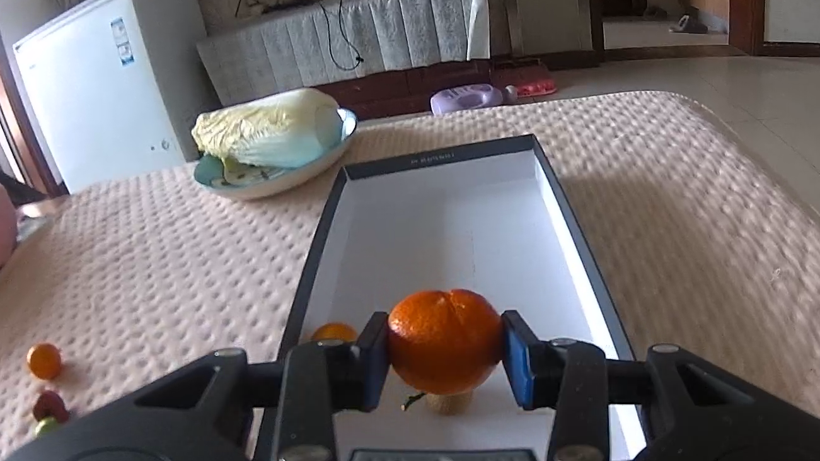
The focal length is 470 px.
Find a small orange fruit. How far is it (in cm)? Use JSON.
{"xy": [444, 342], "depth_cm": 12.1}
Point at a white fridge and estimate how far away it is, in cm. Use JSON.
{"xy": [115, 77], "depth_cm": 152.3}
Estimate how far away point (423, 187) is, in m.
0.406
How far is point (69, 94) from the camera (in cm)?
153.2
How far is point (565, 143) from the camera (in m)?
0.465
